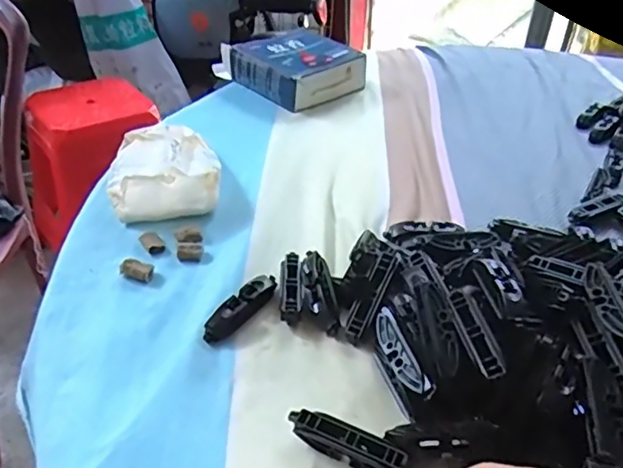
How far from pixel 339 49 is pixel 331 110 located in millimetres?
125

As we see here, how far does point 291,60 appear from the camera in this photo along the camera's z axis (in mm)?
825

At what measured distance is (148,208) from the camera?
0.58 meters

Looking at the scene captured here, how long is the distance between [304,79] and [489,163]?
0.858ft

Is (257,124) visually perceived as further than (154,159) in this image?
Yes

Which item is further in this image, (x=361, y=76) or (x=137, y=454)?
(x=361, y=76)

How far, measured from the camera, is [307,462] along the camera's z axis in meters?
0.38

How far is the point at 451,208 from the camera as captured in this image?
62.0cm

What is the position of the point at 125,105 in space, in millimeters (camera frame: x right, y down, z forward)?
(-524, -363, 1664)

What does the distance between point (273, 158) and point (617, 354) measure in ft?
1.39

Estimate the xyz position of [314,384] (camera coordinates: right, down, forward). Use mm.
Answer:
(2, 110, 432)

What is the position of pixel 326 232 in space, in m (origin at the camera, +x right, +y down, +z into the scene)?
(0.015, -0.001, 0.577)

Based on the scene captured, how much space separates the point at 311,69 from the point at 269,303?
1.359 ft

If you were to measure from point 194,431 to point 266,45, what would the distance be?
61.1 centimetres

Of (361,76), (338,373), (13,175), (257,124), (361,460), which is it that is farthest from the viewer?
(13,175)

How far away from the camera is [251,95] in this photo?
84.5 cm

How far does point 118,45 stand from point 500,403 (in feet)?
7.43

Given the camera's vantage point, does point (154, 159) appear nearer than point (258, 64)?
Yes

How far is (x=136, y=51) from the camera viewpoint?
89.79 inches

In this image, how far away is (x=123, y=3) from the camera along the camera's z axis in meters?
2.15

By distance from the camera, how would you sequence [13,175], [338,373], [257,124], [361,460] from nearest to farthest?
[361,460] < [338,373] < [257,124] < [13,175]

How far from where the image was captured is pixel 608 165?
69.4cm

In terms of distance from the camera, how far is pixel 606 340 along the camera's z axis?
39.9cm
